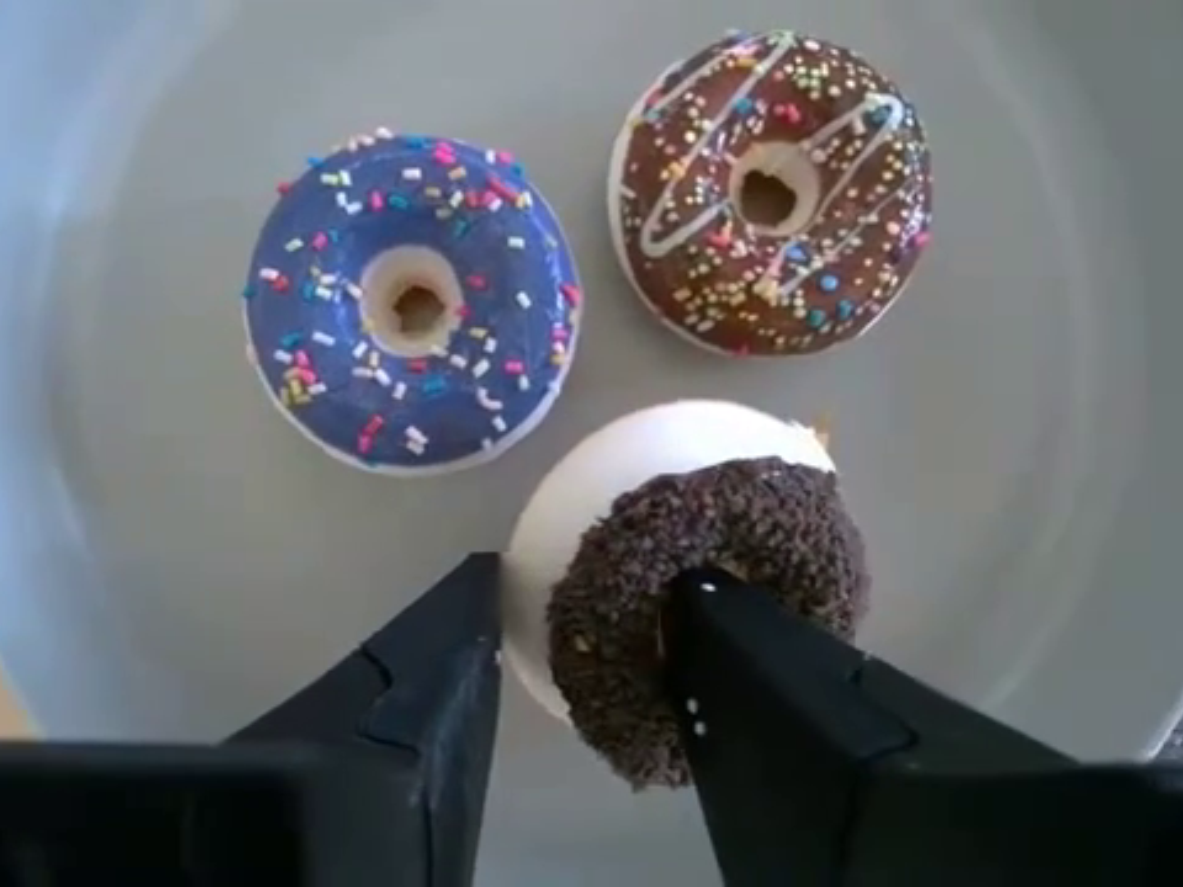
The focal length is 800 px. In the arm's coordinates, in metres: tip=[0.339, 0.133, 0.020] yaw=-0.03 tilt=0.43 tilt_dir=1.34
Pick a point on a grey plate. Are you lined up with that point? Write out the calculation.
Grey plate: pixel (114, 567)
Spot straight below the gripper: (561, 590)
Error right in the picture ≈ -0.067 m
Error up in the picture ≈ 0.002 m
Picture right, in the arm's axes = (cos(yaw), sin(yaw)) = (cos(-0.03), sin(-0.03)) = (1.000, -0.030)
Picture up, in the arm's axes = (-sin(yaw), cos(yaw)) = (0.030, 1.000)
Move = error right × picture right + error up × picture up = -0.067 × (1.000, -0.030) + 0.002 × (0.030, 1.000) = (-0.067, 0.004) m
Goal = tip + move = (0.339, 0.133) + (-0.067, 0.004) = (0.272, 0.137) m
Distance to move = √((-0.067)² + 0.004²) = 0.067 m
Lined up (within 0.02 m)? 0.067 ≥ 0.02, so no
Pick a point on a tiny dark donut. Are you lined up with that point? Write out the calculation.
Tiny dark donut: pixel (728, 555)
Spot straight below the gripper: (561, 590)
Error right in the picture ≈ 0.017 m
Error up in the picture ≈ 0.006 m
Picture right, in the arm's axes = (cos(yaw), sin(yaw)) = (cos(-0.03), sin(-0.03)) = (1.000, -0.030)
Picture up, in the arm's axes = (-sin(yaw), cos(yaw)) = (0.030, 1.000)
Move = error right × picture right + error up × picture up = 0.017 × (1.000, -0.030) + 0.006 × (0.030, 1.000) = (0.017, 0.005) m
Goal = tip + move = (0.339, 0.133) + (0.017, 0.005) = (0.356, 0.138) m
Distance to move = √(0.017² + 0.005²) = 0.018 m
Lined up (within 0.02 m)? 0.018 < 0.02, so yes
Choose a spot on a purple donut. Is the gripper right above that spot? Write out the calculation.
Purple donut: pixel (410, 304)
Spot straight below the gripper: (561, 590)
Error right in the picture ≈ -0.021 m
Error up in the picture ≈ 0.042 m
Picture right, in the arm's axes = (cos(yaw), sin(yaw)) = (cos(-0.03), sin(-0.03)) = (1.000, -0.030)
Picture up, in the arm's axes = (-sin(yaw), cos(yaw)) = (0.030, 1.000)
Move = error right × picture right + error up × picture up = -0.021 × (1.000, -0.030) + 0.042 × (0.030, 1.000) = (-0.020, 0.043) m
Goal = tip + move = (0.339, 0.133) + (-0.020, 0.043) = (0.319, 0.176) m
Distance to move = √((-0.020)² + 0.043²) = 0.047 m
Lined up (within 0.02 m)? 0.047 ≥ 0.02, so no
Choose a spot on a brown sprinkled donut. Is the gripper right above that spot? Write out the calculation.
Brown sprinkled donut: pixel (775, 193)
Spot straight below the gripper: (561, 590)
Error right in the picture ≈ 0.034 m
Error up in the picture ≈ 0.059 m
Picture right, in the arm's axes = (cos(yaw), sin(yaw)) = (cos(-0.03), sin(-0.03)) = (1.000, -0.030)
Picture up, in the arm's axes = (-sin(yaw), cos(yaw)) = (0.030, 1.000)
Move = error right × picture right + error up × picture up = 0.034 × (1.000, -0.030) + 0.059 × (0.030, 1.000) = (0.036, 0.058) m
Goal = tip + move = (0.339, 0.133) + (0.036, 0.058) = (0.375, 0.191) m
Distance to move = √(0.036² + 0.058²) = 0.068 m
Lined up (within 0.02 m)? 0.068 ≥ 0.02, so no
